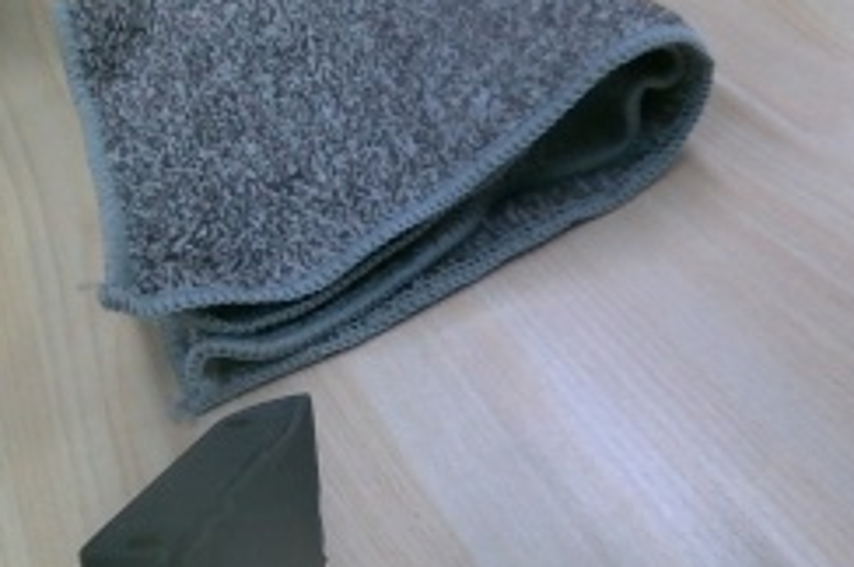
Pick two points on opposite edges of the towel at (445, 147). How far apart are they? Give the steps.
Physical size: about 13.9 cm
Opposite edges: (101, 205), (702, 105)
Size in pixels = sqrt((702 - 101)^2 + (205 - 105)^2) = 609 px
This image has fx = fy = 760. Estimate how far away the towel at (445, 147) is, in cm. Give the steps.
Distance = focal length * physical size / size in pixels = 760 * 13.9 / 609 = 17.3 cm
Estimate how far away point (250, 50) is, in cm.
20.1
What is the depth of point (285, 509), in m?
0.085
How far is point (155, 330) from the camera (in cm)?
17.9
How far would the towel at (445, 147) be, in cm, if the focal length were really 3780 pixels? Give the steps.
Distance = focal length * physical size / size in pixels = 3780 * 13.9 / 609 = 86.3 cm
